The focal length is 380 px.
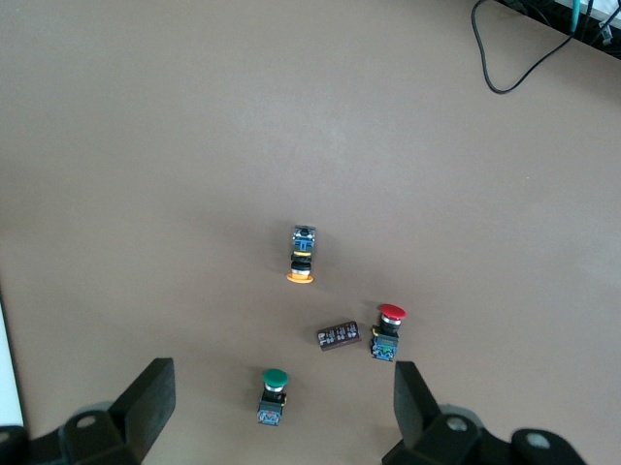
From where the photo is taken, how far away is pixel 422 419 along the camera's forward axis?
0.113 meters

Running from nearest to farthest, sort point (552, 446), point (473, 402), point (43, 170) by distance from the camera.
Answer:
point (552, 446), point (43, 170), point (473, 402)

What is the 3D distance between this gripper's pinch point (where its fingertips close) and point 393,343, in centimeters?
41.5

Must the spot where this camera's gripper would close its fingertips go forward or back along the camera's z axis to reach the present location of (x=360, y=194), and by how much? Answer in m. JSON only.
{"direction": "forward", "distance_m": 0.386}

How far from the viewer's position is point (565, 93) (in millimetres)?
527

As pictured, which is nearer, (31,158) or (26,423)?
(31,158)

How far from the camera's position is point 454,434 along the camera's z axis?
0.100m

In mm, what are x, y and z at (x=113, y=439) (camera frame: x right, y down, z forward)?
(-54, 56, 101)

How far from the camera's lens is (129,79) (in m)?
0.532

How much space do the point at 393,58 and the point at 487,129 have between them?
6.61 inches

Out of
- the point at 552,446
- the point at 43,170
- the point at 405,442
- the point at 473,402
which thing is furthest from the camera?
the point at 473,402

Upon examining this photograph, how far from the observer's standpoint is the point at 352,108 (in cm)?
53.3

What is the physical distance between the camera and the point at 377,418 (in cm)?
60.0

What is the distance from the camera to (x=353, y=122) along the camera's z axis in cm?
53.6

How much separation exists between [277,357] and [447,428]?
51.4 cm

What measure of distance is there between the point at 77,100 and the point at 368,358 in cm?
57.9

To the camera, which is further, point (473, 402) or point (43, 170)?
point (473, 402)

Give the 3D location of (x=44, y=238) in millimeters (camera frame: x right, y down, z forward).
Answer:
(-409, 7, 566)

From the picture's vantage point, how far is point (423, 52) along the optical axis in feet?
1.711

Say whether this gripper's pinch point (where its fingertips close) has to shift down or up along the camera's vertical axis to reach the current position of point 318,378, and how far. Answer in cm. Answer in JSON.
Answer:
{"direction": "down", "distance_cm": 16.9}

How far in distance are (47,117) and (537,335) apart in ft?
2.638

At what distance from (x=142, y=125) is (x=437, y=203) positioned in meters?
0.444

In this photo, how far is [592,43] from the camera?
1.721ft

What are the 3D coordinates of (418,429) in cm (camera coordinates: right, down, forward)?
(3.3, 6.1, 11.5)

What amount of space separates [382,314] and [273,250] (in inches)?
7.42

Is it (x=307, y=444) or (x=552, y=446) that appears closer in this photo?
(x=552, y=446)

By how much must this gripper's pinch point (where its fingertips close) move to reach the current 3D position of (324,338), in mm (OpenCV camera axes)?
(28, 96, 396)
